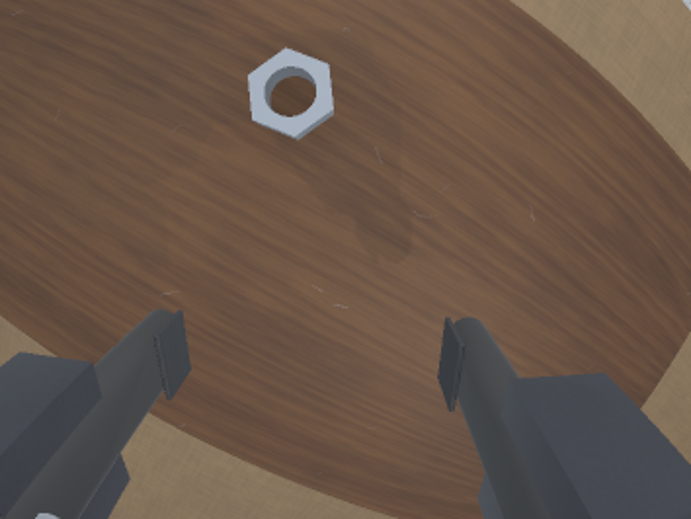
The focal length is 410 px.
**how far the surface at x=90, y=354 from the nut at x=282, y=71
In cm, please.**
13.8

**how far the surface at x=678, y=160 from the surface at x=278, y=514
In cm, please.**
25.6

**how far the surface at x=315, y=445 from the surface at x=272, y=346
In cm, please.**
5.0

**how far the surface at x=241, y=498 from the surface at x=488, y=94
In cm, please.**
20.6

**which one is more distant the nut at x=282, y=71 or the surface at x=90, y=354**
surface at x=90, y=354

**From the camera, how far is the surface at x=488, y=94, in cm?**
13.5

